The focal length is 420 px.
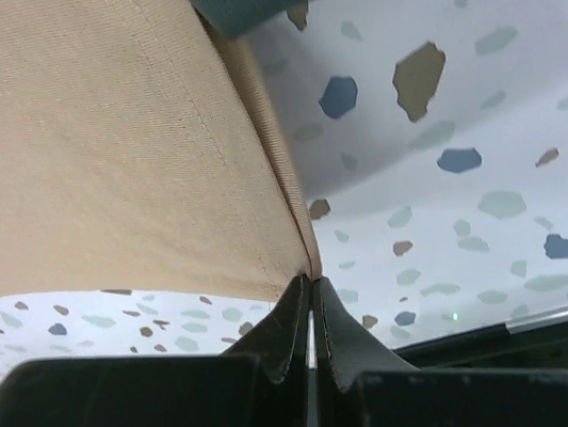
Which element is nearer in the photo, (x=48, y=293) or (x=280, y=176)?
(x=280, y=176)

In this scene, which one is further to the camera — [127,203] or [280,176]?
[127,203]

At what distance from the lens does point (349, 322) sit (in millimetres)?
96

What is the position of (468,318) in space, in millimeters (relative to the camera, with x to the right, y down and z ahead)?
(104, 59, 227)

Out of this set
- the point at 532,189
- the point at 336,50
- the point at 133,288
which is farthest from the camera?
the point at 133,288

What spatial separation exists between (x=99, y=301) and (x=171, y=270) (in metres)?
0.070

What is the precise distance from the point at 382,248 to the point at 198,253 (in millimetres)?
84

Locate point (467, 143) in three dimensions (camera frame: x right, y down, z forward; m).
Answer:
(0.065, -0.025, 0.145)

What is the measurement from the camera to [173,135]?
0.154 metres

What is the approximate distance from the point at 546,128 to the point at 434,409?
13.9 cm

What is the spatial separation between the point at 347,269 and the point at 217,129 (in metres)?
0.097

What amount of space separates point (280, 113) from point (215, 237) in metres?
0.067

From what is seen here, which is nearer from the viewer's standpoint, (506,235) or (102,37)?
(102,37)

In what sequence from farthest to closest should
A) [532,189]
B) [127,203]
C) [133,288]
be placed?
[133,288], [127,203], [532,189]

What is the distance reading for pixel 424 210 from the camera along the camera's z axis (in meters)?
0.171

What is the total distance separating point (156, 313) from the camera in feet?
0.834

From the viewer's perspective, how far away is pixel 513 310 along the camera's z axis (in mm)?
218

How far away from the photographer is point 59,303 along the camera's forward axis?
0.843 ft

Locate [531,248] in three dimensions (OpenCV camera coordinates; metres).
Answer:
(0.112, 0.016, 0.180)

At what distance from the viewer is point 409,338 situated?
0.250 meters

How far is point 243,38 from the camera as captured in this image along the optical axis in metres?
0.125

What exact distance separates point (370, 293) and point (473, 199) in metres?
0.079

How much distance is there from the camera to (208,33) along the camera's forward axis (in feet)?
0.405
